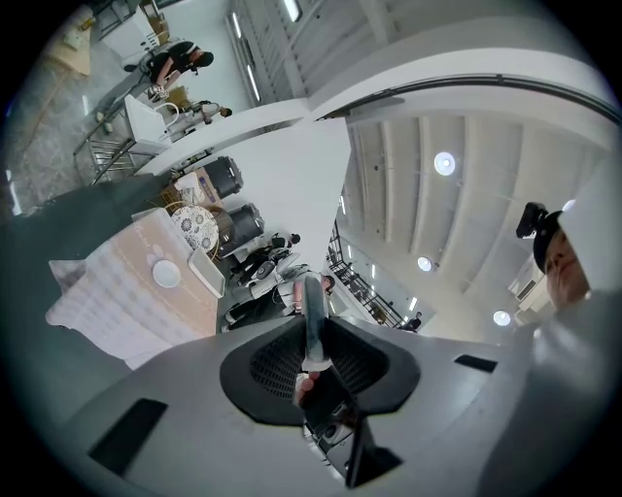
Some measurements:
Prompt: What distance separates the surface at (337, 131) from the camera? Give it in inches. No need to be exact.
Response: 108

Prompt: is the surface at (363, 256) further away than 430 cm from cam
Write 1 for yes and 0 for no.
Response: 1

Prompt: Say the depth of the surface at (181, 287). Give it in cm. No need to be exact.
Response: 52

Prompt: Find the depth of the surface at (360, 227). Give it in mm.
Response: 8154

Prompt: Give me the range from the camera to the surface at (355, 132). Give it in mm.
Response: 4957

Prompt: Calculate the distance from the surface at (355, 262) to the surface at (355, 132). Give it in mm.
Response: 6056

